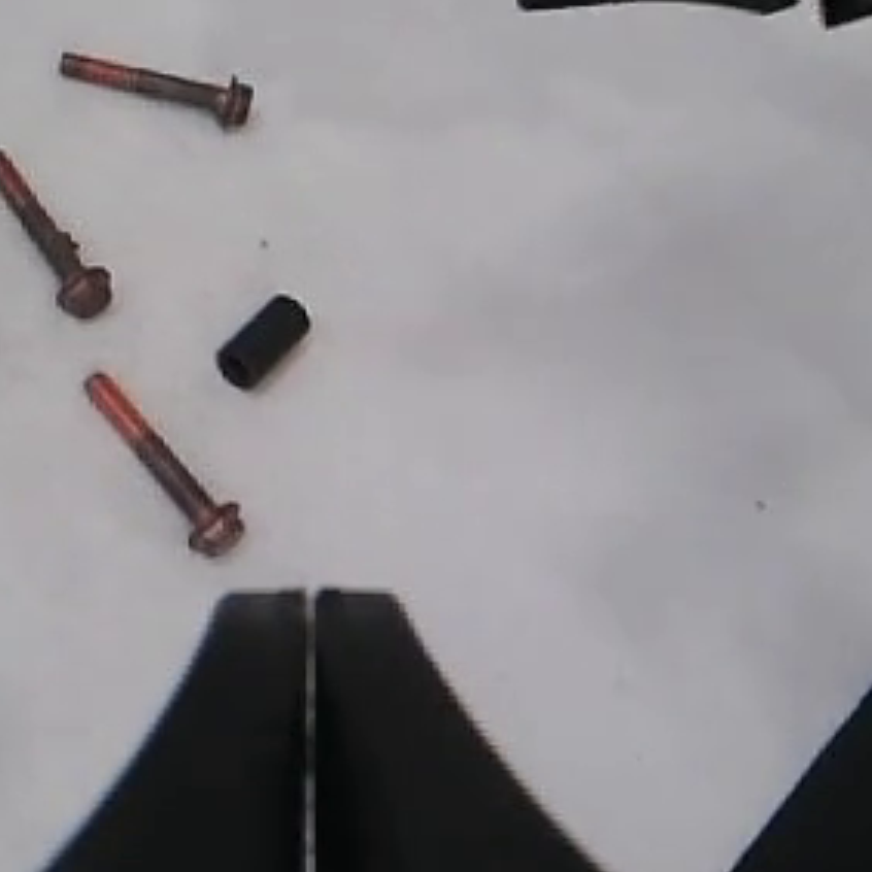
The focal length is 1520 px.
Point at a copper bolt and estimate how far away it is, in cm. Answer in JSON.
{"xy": [218, 521], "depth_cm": 46.9}
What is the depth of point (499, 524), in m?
0.514
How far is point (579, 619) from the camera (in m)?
0.502
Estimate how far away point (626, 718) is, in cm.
48.7
